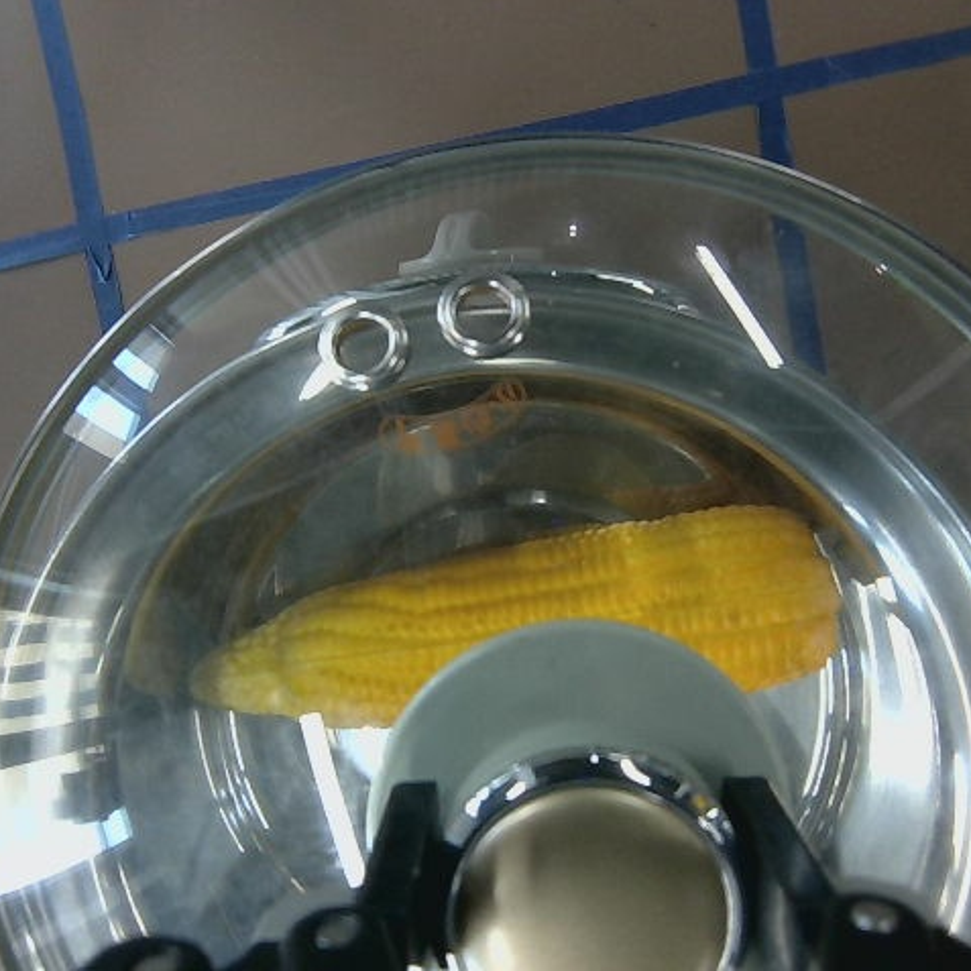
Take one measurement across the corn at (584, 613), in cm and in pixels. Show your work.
Real size ≈ 16.3 cm
Edges: (215, 650), (839, 588)
Apparent size = √((839 − 215)² + (650 − 588)²) = 627 px
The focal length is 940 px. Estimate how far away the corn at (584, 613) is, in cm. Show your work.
Distance = focal length × real size / apparent size = 940 × 16.3 / 627 = 24.4 cm
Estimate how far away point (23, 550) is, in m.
0.202
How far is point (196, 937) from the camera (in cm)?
23.0
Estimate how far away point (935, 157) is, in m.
0.320
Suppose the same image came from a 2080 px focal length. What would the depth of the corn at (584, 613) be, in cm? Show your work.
Distance = focal length × real size / apparent size = 2080 × 16.3 / 627 = 54.1 cm
